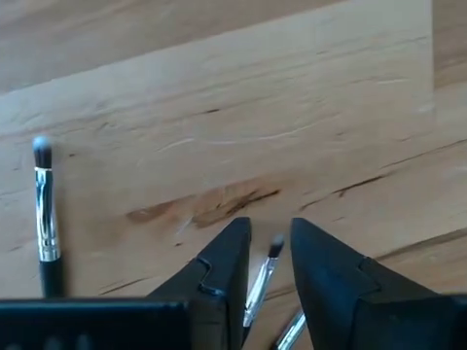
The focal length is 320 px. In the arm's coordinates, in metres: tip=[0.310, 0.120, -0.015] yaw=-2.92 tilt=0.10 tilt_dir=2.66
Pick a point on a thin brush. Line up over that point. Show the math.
Thin brush: pixel (260, 277)
Going straight down, the gripper lands at: (274, 230)
Offset right in the picture ~ -0.005 m
Offset up in the picture ~ -0.016 m
Picture right, in the arm's axes = (cos(yaw), sin(yaw)) = (cos(-2.92), sin(-2.92)) = (-0.976, -0.220)
Picture up, in the arm's axes = (-sin(yaw), cos(yaw)) = (0.220, -0.976)
Move = offset right * picture right + offset up * picture up = -0.005 * (-0.976, -0.220) + (-0.016) * (0.220, -0.976) = (0.001, 0.017) m
New position = tip + move = (0.310, 0.120) + (0.001, 0.017) = (0.311, 0.137) m
Distance to move = sqrt(0.001**2 + 0.017**2) = 0.017 m
Lined up already (within 0.02 m)? 0.017 < 0.02, so yes
